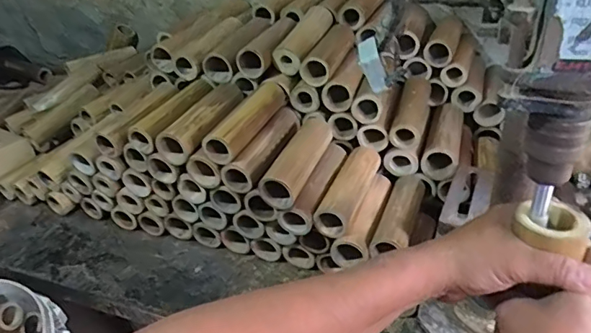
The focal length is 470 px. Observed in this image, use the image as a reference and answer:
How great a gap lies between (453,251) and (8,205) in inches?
37.66

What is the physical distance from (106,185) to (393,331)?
0.555 metres

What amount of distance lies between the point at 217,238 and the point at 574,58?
2.076ft

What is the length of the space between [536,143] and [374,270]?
0.157 meters

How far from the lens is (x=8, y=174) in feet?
3.270

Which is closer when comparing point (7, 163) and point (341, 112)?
point (341, 112)

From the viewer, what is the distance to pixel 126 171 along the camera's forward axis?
0.796 meters

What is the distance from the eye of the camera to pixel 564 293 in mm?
359

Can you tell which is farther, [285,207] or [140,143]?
[140,143]

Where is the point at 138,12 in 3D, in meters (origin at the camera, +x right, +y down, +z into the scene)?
(-0.428, -0.420, 1.280)

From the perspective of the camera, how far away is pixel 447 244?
0.392 metres

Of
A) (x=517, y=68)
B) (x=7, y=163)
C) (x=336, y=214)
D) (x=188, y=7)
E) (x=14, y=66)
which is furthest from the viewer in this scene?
(x=14, y=66)

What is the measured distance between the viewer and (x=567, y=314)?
0.344 metres

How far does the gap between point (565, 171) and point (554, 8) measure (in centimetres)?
12.5

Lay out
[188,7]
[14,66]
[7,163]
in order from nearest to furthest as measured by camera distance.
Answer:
[7,163]
[188,7]
[14,66]

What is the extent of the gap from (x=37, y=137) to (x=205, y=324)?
2.924 feet

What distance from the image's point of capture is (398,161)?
31.14 inches

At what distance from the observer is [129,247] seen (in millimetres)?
847

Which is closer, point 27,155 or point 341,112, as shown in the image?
point 341,112

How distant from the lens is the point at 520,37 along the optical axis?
29.9cm

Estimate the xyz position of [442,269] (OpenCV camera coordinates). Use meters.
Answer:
(0.120, 0.084, 0.380)

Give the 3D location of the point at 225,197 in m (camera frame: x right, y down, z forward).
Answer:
(-0.109, 0.049, 0.737)

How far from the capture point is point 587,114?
316 mm
